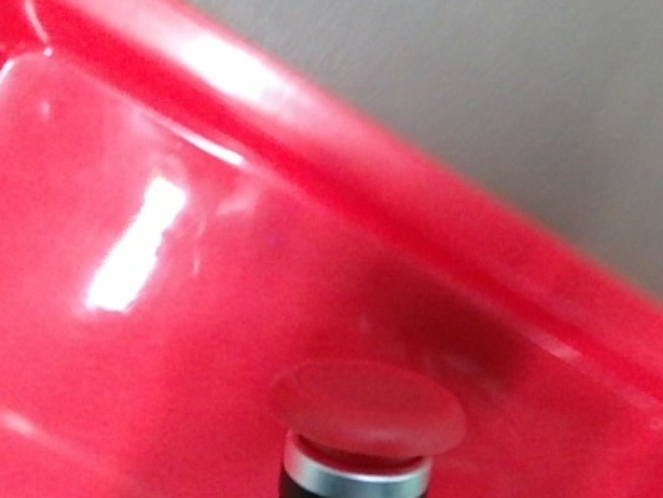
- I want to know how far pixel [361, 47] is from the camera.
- 187 mm
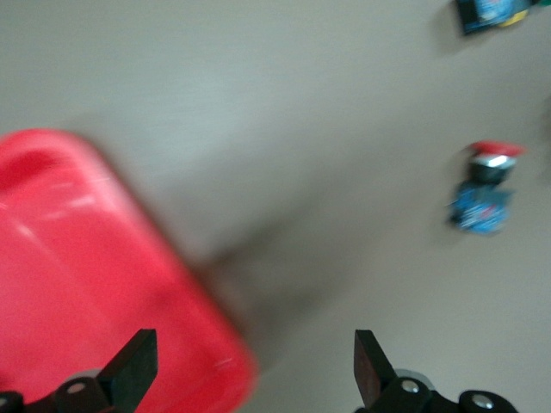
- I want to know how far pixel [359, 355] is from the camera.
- 139 mm
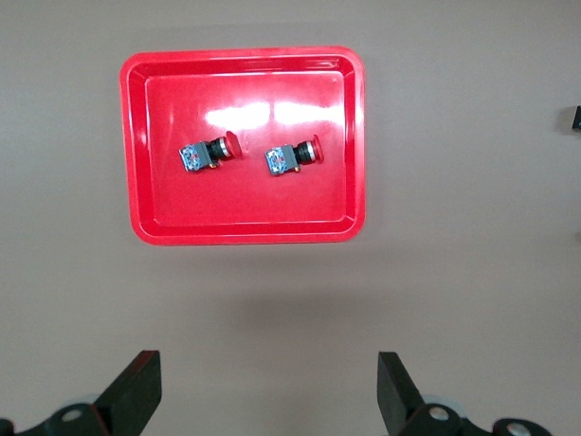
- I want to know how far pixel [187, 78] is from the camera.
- 522 mm
